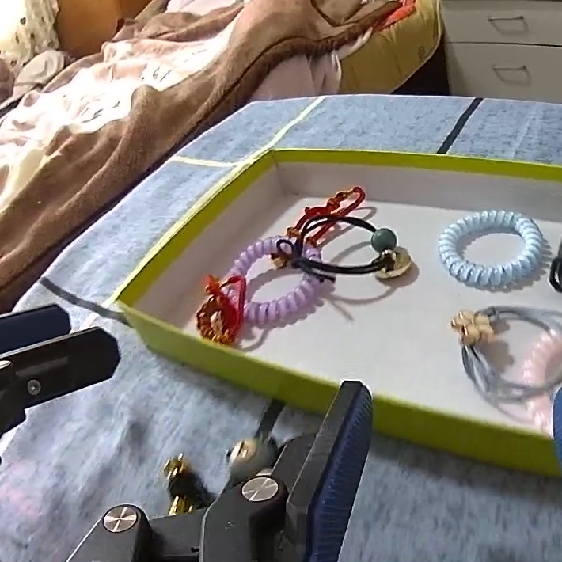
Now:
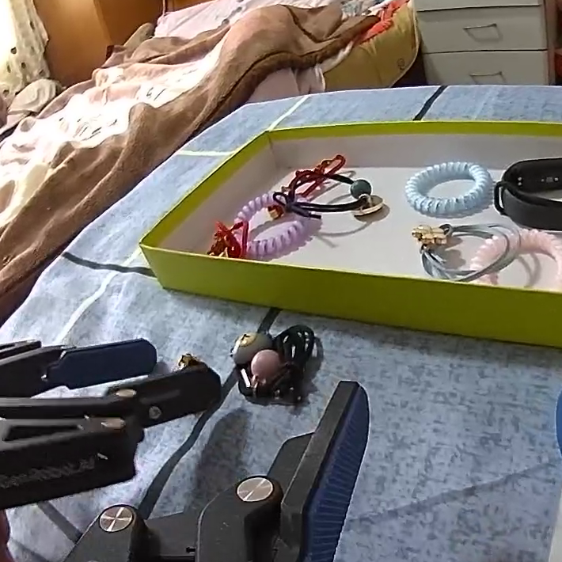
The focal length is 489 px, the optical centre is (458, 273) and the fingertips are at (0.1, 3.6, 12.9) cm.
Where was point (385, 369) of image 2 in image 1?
[417, 506]
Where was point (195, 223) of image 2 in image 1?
[184, 269]
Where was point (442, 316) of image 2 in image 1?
[488, 447]
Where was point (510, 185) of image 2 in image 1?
out of view
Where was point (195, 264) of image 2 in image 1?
[181, 341]
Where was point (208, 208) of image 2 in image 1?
[199, 249]
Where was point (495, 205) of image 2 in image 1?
[550, 279]
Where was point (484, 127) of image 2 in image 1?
[534, 170]
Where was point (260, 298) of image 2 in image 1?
[260, 387]
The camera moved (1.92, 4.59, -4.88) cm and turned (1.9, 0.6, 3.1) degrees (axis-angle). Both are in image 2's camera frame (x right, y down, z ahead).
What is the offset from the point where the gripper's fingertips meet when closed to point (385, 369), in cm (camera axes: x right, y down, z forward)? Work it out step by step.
In image 1: (417, 506)
Lens distortion: too large to triangulate
Depth by eye ≈ 20.1 cm
Right of the camera = (x − centre x) × depth / focal length = (385 − 458) × 20.1 / 489 = -3.0 cm
Down from the camera = (y − centre y) × depth / focal length = (369 − 273) × 20.1 / 489 = 3.9 cm
From the fingertips = (right, down, depth) − fingertips = (-3.0, 3.9, 20.1) − (0.1, 3.6, 12.9) = (-3.1, 0.3, 7.2) cm
Between the fingers? no
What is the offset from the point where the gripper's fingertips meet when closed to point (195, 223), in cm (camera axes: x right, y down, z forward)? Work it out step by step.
In image 1: (184, 269)
Lens distortion: too large to triangulate
Depth by eye ≈ 28.8 cm
Right of the camera ≈ -17.4 cm
Down from the camera ≈ -3.3 cm
From the fingertips = (right, down, depth) − fingertips = (-17.4, -3.3, 28.8) − (0.1, 3.6, 12.9) = (-17.5, -6.9, 15.9) cm
Between the fingers? no
